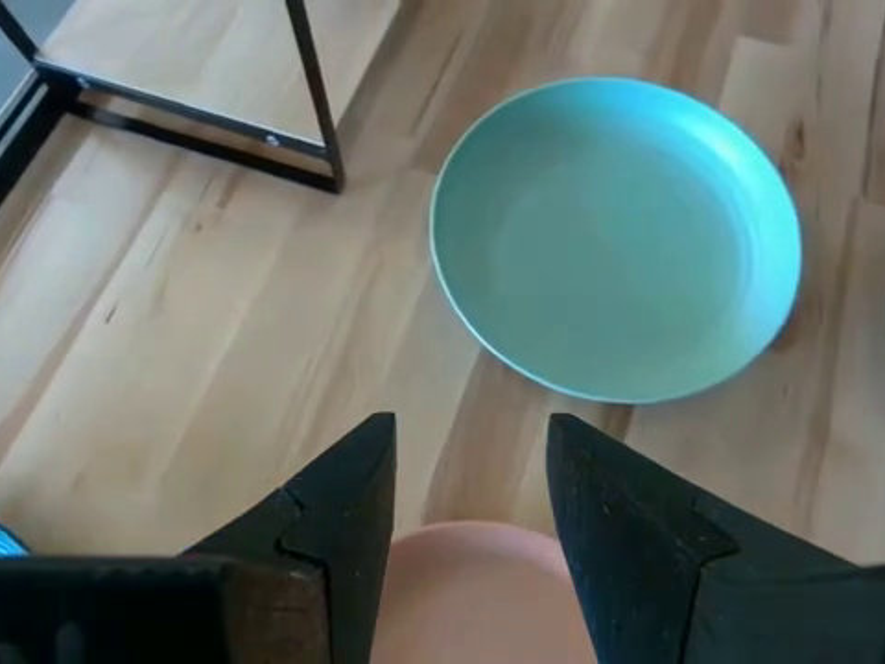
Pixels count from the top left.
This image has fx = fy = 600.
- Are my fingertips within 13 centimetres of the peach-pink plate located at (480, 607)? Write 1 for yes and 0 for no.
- 0
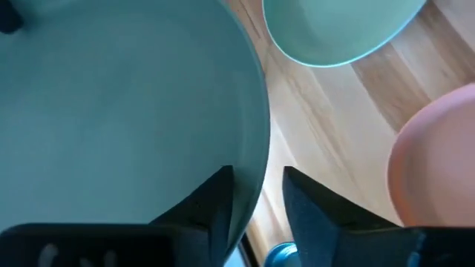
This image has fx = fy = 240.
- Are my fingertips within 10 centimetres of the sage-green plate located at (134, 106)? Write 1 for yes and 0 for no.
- 1
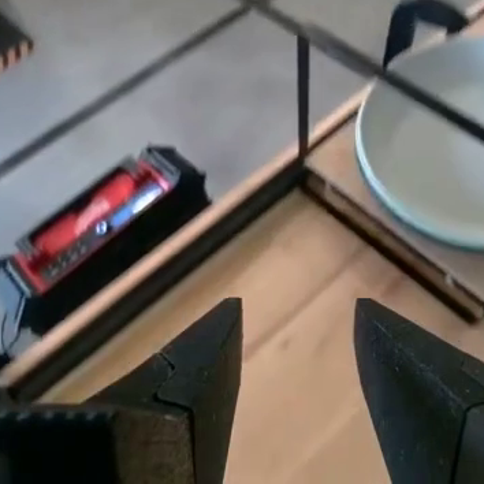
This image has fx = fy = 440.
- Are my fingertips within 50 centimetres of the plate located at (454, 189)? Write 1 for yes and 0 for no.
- 1
